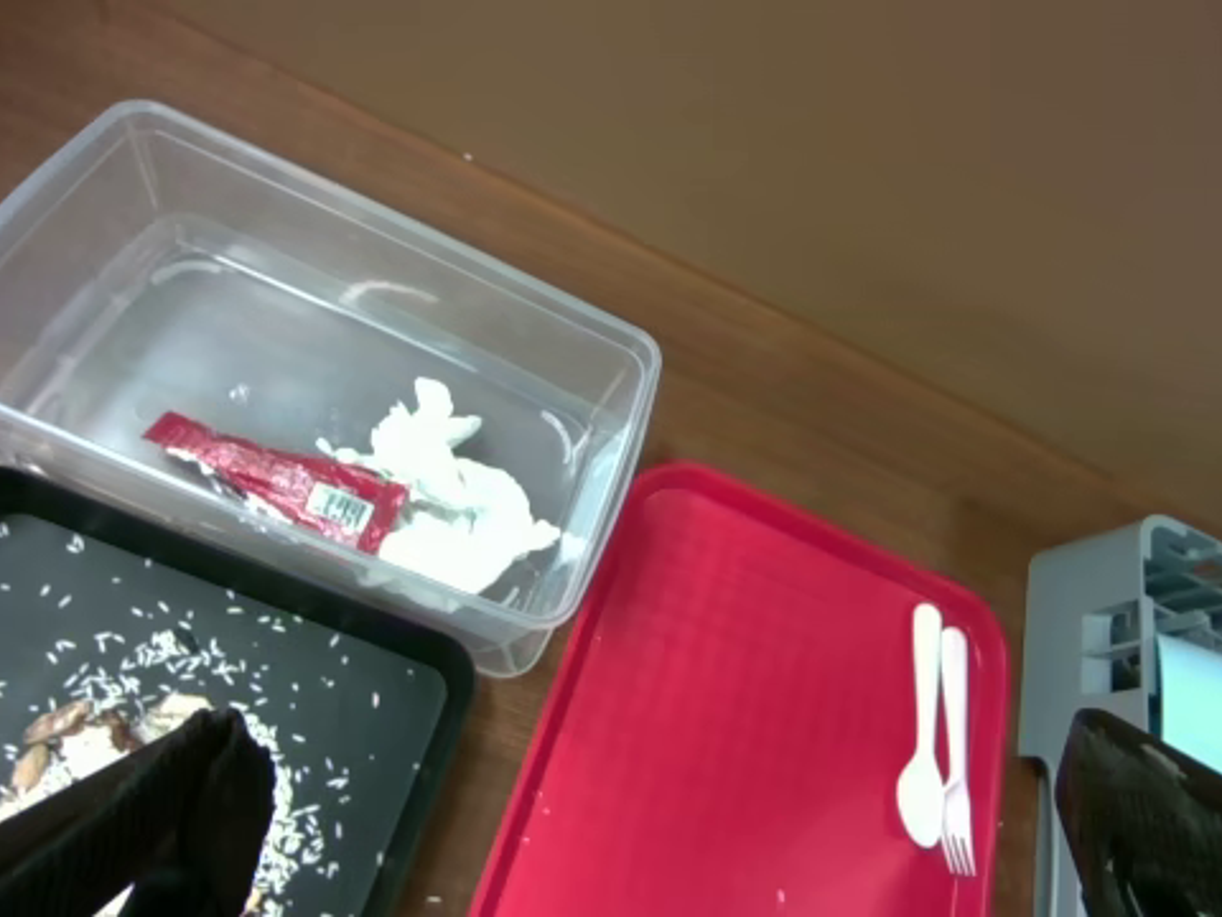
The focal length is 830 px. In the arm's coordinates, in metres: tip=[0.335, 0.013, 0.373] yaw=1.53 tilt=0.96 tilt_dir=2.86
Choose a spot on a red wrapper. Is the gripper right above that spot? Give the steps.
Red wrapper: at (327, 495)
Where the gripper would land: (409, 840)
Gap right in the image ≈ -0.069 m
Gap up in the image ≈ 0.166 m
Image right, in the arm's axes = (cos(yaw), sin(yaw)) = (cos(1.53), sin(1.53)) = (0.041, 0.999)
Image up, in the arm's axes = (-sin(yaw), cos(yaw)) = (-0.999, 0.041)
Move = gap right × image right + gap up × image up = -0.069 × (0.041, 0.999) + 0.166 × (-0.999, 0.041) = (-0.169, -0.062) m
New position = tip + move = (0.335, 0.013) + (-0.169, -0.062) = (0.166, -0.049) m
Distance to move = √((-0.169)² + (-0.062)²) = 0.180 m
Lined up (within 0.02 m)? 0.180 ≥ 0.02, so no
